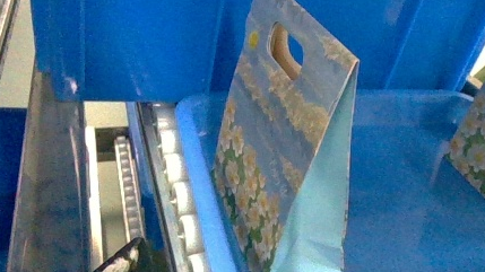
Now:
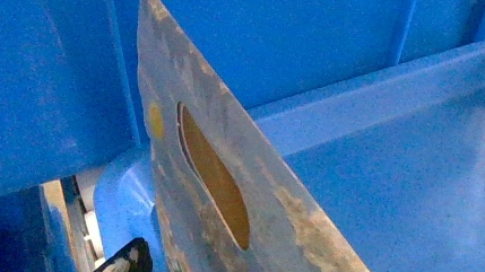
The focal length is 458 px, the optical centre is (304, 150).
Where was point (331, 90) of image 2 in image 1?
hidden
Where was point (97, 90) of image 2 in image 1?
[196, 49]
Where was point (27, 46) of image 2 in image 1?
[171, 10]
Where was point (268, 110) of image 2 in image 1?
hidden
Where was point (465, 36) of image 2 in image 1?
[438, 84]
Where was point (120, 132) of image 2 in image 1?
[199, 82]
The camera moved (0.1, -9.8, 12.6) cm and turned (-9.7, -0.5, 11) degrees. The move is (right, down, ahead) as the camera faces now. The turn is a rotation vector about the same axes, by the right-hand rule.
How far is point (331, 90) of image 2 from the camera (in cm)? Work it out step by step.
In image 1: hidden, so can't triangulate
Depth ≈ 32.0 cm
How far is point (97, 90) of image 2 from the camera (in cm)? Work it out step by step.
In image 1: (196, 49)
Lens distortion: small
Without the rotation = (196, 49) rotated by (9.7, 0.5, -11) degrees = (169, -12)
Disparity in y = -12 - 90 = -102 px
Pixels from centre = -12 - 150 = -162 px
Depth = (focal length × move down - pixels from centre × move ahead) / disparity = (458 × (-9.8) - (-162) × 12.6) / (-102) = (-4488.4 - (-2041.2)) / (-102) = -2447.2 / (-102) = 24.0 cm
